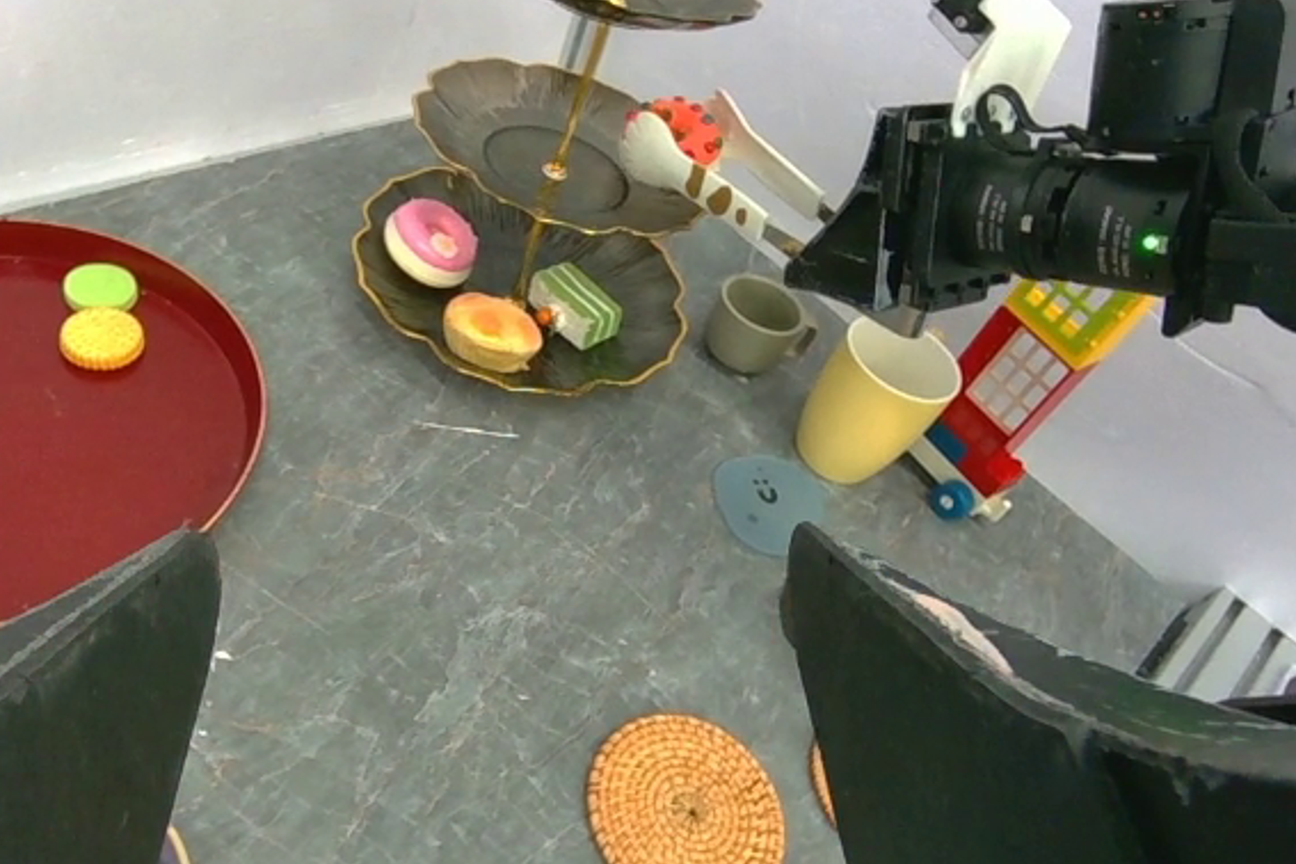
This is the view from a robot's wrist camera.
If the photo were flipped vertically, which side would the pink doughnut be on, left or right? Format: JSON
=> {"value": "left"}
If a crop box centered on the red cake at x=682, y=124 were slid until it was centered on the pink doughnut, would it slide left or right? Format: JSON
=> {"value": "left"}
